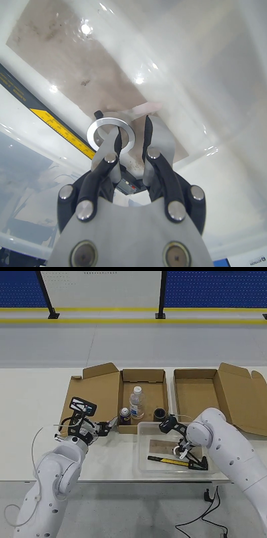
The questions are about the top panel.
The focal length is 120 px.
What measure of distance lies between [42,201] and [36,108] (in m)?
0.105

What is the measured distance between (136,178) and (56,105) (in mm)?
143

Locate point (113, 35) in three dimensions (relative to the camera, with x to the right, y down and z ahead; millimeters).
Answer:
(-15, -75, 87)

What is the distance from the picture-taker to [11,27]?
0.080 metres

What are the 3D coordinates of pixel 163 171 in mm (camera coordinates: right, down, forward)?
(18, 23, 76)

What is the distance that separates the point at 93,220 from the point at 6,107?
15.1 cm

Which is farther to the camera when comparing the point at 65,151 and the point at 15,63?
the point at 65,151

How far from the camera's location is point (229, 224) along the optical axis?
33.1cm

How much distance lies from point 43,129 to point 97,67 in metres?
0.098

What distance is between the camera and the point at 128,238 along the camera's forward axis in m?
0.051

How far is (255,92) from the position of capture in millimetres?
112

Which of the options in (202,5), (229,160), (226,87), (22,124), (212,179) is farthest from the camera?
(212,179)

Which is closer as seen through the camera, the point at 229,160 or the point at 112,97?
the point at 112,97

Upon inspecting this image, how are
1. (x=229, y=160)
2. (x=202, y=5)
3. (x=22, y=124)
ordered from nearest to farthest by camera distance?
(x=202, y=5) → (x=22, y=124) → (x=229, y=160)

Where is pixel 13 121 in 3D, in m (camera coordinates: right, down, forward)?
(-0.137, -0.014, 0.130)

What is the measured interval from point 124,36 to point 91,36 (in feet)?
0.085

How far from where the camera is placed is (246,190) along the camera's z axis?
0.729 feet

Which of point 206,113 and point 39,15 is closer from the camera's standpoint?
point 39,15

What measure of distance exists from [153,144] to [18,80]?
137 millimetres

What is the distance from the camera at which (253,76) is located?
0.339ft

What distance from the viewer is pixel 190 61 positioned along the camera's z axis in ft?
0.322

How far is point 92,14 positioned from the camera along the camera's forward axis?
0.257 ft

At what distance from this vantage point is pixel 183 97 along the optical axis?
0.115 metres
